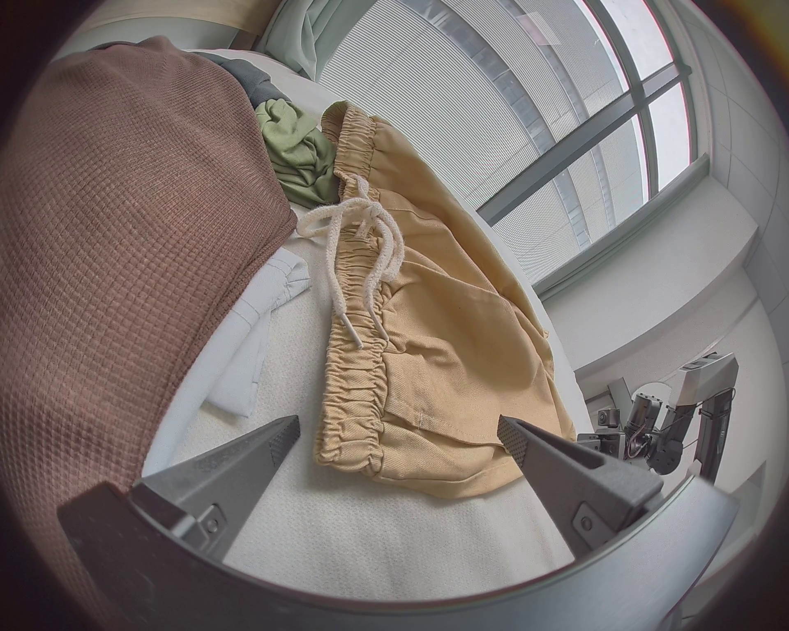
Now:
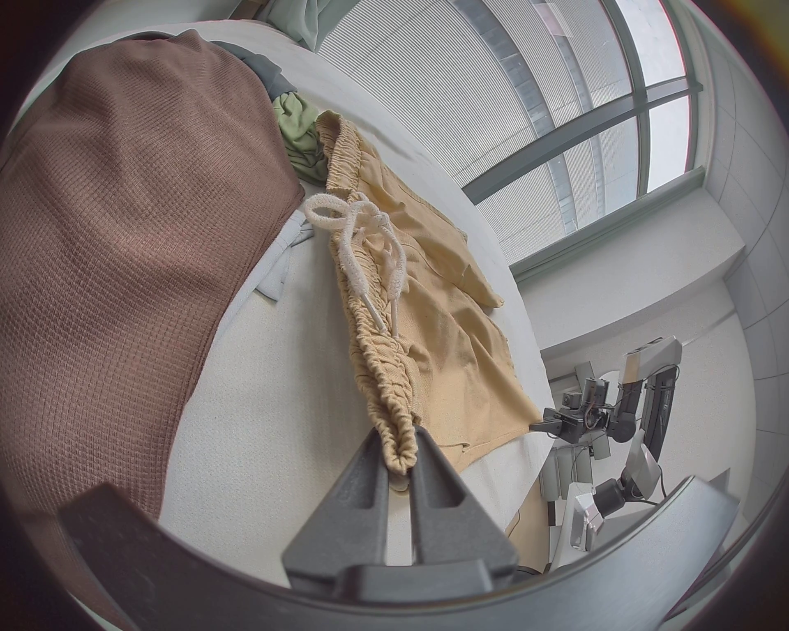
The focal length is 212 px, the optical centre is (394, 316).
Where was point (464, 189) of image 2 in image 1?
[476, 211]
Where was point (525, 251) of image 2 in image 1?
[543, 270]
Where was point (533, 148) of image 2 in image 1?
[537, 166]
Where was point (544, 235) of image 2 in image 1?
[559, 251]
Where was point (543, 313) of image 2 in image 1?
[569, 333]
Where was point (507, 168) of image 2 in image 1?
[515, 187]
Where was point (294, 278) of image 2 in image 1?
[283, 365]
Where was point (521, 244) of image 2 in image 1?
[537, 264]
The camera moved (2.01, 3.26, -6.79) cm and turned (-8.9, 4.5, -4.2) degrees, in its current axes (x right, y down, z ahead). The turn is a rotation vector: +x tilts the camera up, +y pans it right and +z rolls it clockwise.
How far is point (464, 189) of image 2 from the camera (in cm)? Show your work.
Same point in image 1: (476, 211)
Lens distortion: too large to triangulate
Estimated depth: about 131.0 cm
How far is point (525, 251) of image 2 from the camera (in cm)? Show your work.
Same point in image 1: (543, 270)
Lens distortion: too large to triangulate
Estimated depth: about 178.6 cm
